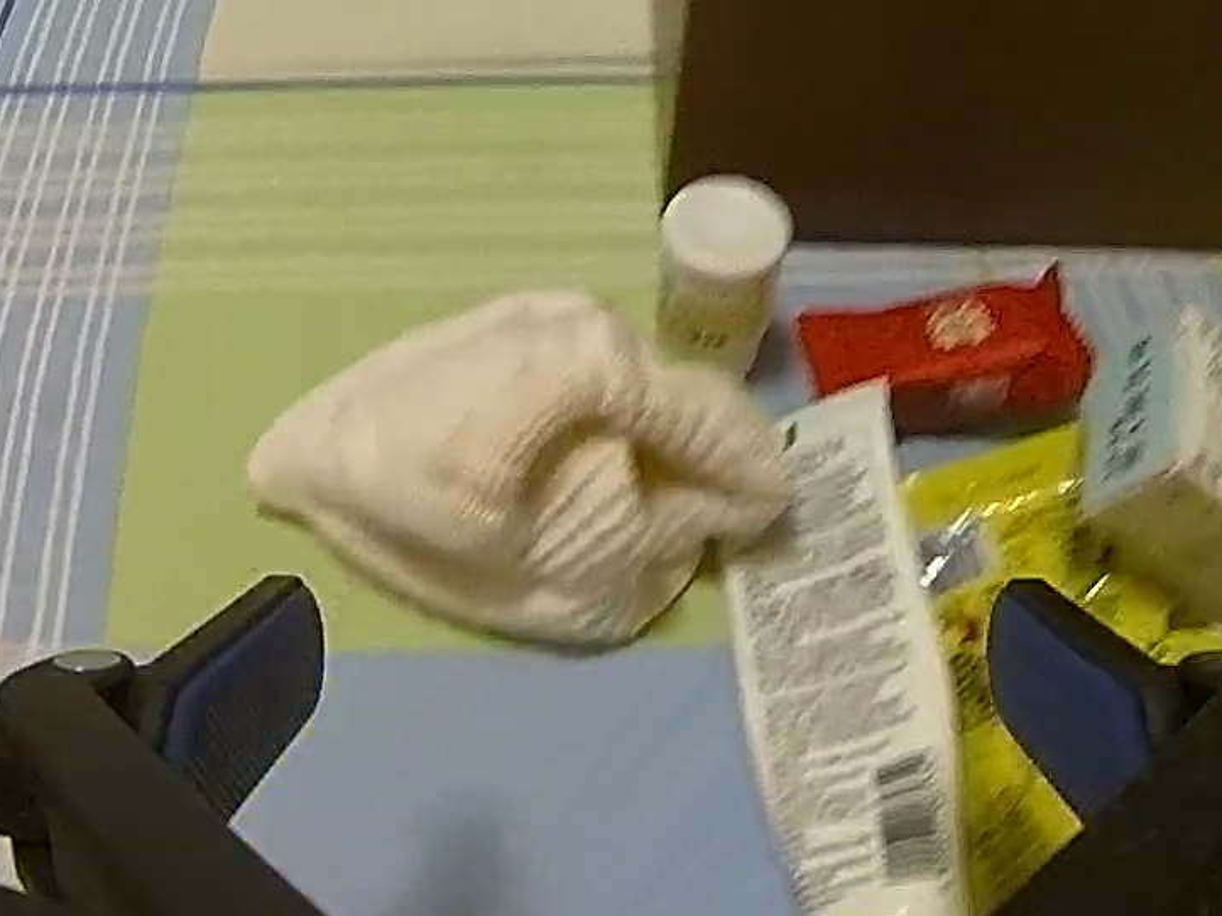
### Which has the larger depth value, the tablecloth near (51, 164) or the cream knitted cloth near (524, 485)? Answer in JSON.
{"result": "tablecloth"}

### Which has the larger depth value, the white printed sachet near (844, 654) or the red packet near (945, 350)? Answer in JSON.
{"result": "red packet"}

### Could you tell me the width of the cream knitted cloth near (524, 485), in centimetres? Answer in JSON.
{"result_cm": 8.5}

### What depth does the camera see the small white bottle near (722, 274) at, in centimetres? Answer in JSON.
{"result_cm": 26.7}

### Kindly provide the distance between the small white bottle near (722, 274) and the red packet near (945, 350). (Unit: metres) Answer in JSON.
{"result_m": 0.057}

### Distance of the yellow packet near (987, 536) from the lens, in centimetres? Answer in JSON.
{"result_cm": 25.2}

